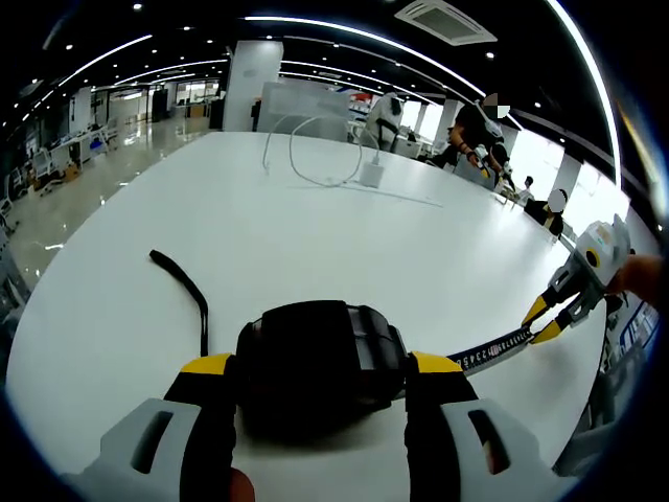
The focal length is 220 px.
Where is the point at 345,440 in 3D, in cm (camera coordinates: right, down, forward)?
(1.1, 12.5, 11.0)

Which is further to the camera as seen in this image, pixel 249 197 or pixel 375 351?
pixel 249 197

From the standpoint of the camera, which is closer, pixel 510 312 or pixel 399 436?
pixel 399 436

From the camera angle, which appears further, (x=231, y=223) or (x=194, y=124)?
(x=194, y=124)

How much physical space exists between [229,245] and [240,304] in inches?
3.49

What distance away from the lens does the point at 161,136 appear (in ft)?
10.44

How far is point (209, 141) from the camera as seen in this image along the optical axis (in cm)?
64.7

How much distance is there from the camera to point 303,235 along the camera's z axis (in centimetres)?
28.4

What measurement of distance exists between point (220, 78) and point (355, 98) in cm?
381.7

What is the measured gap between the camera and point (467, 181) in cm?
115.4

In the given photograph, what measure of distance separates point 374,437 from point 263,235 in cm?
24.4

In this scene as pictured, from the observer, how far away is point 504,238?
49.4cm

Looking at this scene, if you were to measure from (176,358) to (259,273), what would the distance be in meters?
0.12

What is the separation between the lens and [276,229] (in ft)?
0.93

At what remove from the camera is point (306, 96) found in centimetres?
93.1

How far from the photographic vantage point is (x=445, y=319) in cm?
21.4

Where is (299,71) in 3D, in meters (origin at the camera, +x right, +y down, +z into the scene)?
(-0.871, -5.367, 4.813)

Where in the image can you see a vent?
(452, 20)
